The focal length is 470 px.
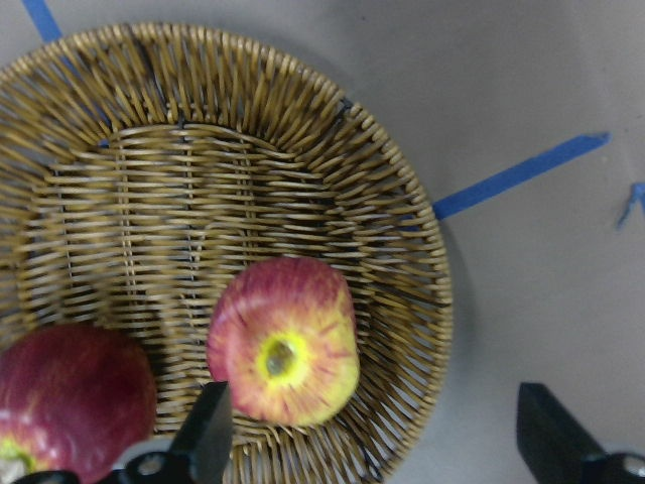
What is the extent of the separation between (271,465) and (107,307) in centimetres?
11.2

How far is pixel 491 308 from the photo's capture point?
22.3 cm

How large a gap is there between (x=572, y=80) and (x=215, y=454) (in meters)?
0.202

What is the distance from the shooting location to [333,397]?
0.641 feet

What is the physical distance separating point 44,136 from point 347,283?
0.149 metres

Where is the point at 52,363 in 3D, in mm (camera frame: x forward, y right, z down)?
(188, -111, 50)

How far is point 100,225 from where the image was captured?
8.79 inches

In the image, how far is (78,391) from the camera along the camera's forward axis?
0.599 ft

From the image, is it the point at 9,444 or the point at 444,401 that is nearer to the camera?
the point at 9,444

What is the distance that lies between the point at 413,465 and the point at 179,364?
0.128m

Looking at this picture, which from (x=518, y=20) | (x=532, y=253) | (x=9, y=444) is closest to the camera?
(x=9, y=444)

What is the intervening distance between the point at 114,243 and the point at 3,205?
0.167 ft

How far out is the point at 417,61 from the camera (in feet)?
0.661

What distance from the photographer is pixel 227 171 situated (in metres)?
0.220

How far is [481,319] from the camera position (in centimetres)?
22.4

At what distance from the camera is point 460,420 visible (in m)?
0.232

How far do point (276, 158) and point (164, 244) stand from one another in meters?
0.068

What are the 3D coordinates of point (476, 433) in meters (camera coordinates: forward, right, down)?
(0.232, 0.074, 0.096)

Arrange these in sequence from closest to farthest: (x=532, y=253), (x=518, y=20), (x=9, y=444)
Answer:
1. (x=9, y=444)
2. (x=518, y=20)
3. (x=532, y=253)

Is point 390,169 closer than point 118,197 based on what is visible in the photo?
Yes

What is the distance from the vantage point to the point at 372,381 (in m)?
0.227

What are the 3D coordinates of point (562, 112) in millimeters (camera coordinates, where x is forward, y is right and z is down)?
(204, 104, -57)
